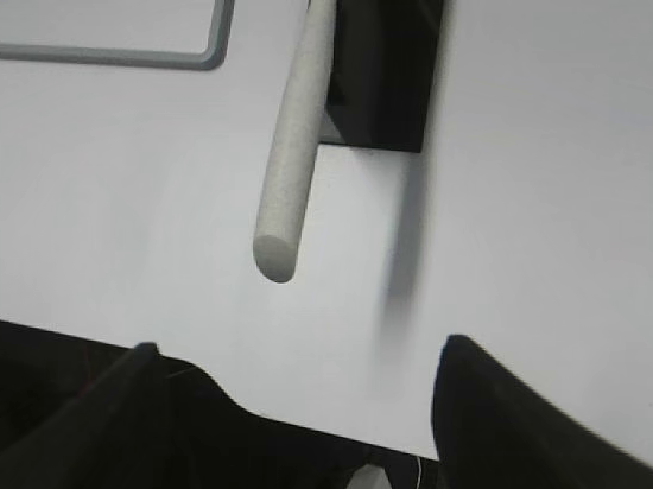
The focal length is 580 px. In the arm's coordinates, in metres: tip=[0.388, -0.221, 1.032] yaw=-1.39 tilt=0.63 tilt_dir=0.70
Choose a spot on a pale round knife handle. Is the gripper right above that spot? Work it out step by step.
Pale round knife handle: at (303, 101)
Going straight down, the gripper lands at: (433, 346)
Offset right in the image ≈ -0.035 m
Offset up in the image ≈ 0.105 m
Image right, in the arm's axes = (cos(yaw), sin(yaw)) = (cos(-1.39), sin(-1.39)) = (0.180, -0.984)
Image up, in the arm's axes = (-sin(yaw), cos(yaw)) = (0.984, 0.180)
Move = offset right × image right + offset up × image up = -0.035 × (0.180, -0.984) + 0.105 × (0.984, 0.180) = (0.097, 0.053) m
Goal = tip + move = (0.388, -0.221) + (0.097, 0.053) = (0.485, -0.168) m
Length of the move = √(0.097² + 0.053²) = 0.111 m
Lined up (within 0.02 m)? 0.111 ≥ 0.02, so no
